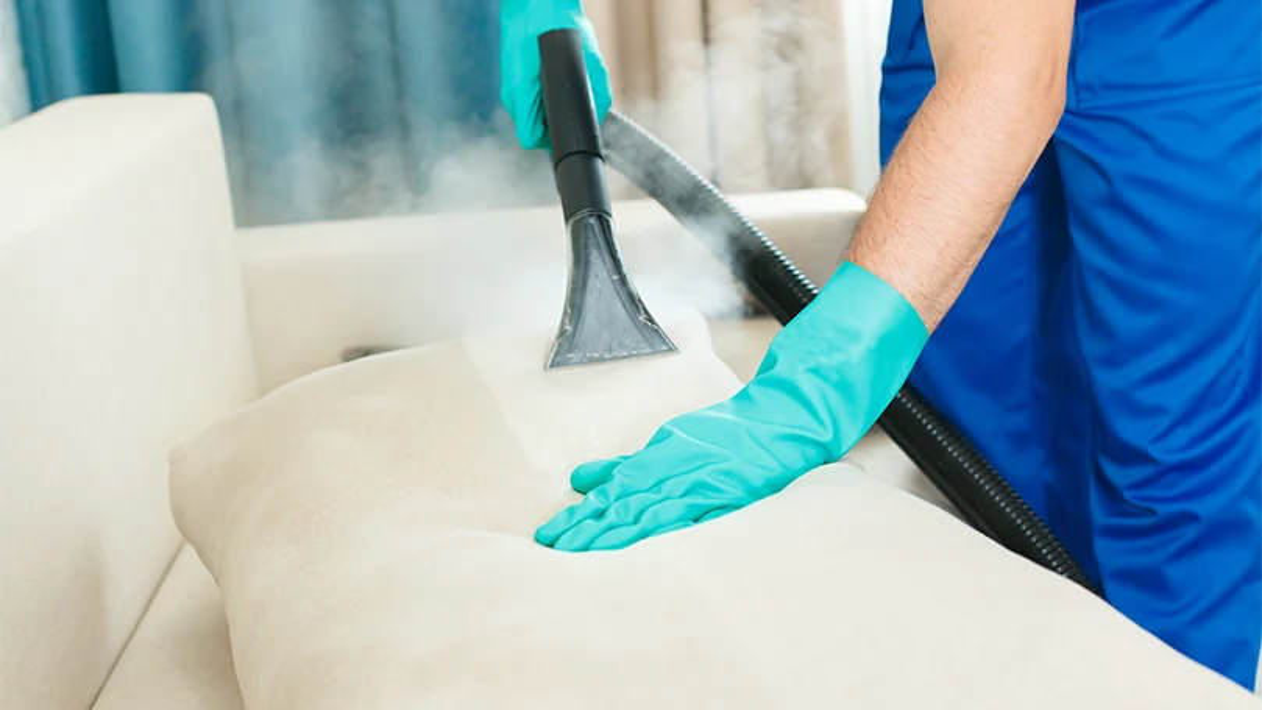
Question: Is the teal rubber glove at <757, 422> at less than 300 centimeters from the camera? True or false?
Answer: True.

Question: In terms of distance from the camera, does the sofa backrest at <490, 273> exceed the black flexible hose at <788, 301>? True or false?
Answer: True.

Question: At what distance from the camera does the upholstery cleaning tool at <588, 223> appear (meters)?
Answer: It's roughly 1.528 meters from the lens.

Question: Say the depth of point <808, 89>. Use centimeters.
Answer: The depth is 241.7 centimeters.

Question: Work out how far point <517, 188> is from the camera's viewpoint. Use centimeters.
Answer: Maybe 241.4 centimeters.

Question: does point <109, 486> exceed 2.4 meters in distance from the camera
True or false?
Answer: False.

